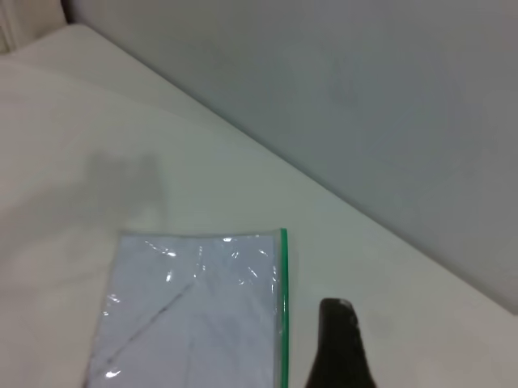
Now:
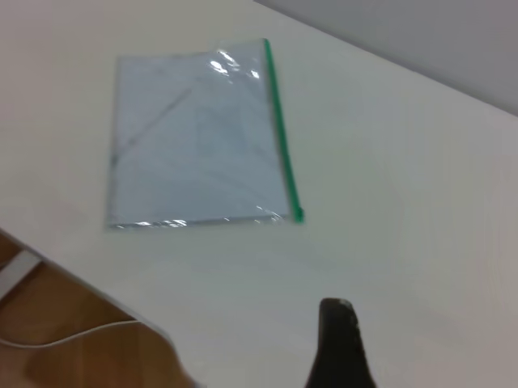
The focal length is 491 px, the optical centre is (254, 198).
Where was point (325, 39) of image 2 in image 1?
[355, 228]
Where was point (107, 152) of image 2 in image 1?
[77, 374]
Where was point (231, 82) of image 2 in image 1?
[237, 283]
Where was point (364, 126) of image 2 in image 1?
[383, 364]
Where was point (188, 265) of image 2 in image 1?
out of view
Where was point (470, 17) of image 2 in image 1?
out of view
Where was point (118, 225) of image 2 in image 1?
out of view
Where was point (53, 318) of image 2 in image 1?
out of view
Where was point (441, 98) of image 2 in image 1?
[483, 329]
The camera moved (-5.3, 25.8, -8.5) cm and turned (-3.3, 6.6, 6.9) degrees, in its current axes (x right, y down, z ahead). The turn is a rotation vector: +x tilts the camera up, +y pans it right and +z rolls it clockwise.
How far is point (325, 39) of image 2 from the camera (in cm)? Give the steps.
Same point in image 1: (355, 228)
Lens distortion: small
Without the rotation = (355, 228) rotated by (3.3, -6.6, -6.9) degrees = (298, 191)
Disparity in y = 191 - 39 = 152 px
Pixels from centre = 191 - 198 = -7 px
Depth = (focal length * move down - pixels from centre * move ahead) / disparity = (491 * 25.8 - (-7) * (-8.5)) / 152 = (12667.8 - 59.5) / 152 = 12608.3 / 152 = 82.9 cm
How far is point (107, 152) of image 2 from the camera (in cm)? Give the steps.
Same point in image 1: (77, 374)
Lens distortion: small
Without the rotation = (77, 374) rotated by (3.3, -6.6, -6.9) degrees = (36, 374)
Disparity in y = 374 - 152 = 222 px
Pixels from centre = 374 - 198 = 176 px
Depth = (focal length * move down - pixels from centre * move ahead) / disparity = (491 * 25.8 - 176 * (-8.5)) / 222 = (12667.8 - (-1496)) / 222 = 14163.8 / 222 = 63.8 cm
